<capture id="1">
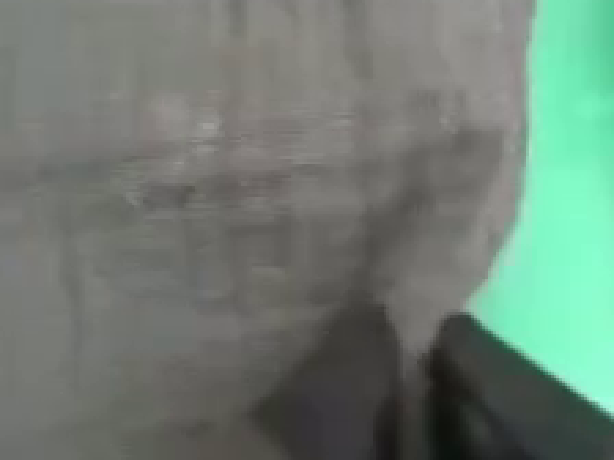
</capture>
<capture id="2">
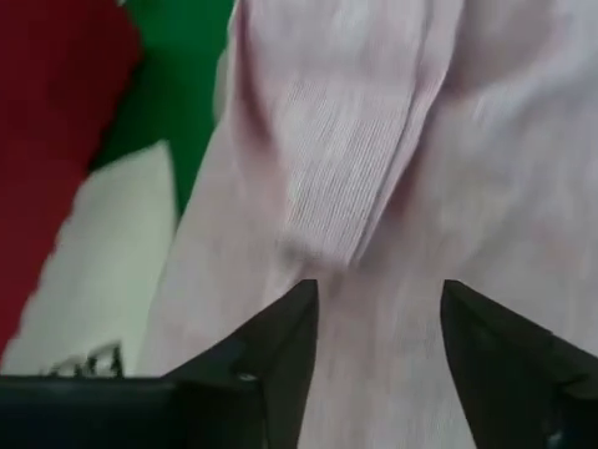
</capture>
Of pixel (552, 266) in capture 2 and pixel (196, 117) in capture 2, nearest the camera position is pixel (552, 266) in capture 2.
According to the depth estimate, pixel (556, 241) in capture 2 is 205 millimetres from the camera.
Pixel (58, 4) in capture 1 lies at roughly 110 millimetres from the camera.
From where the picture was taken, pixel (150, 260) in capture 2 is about 292 millimetres away.
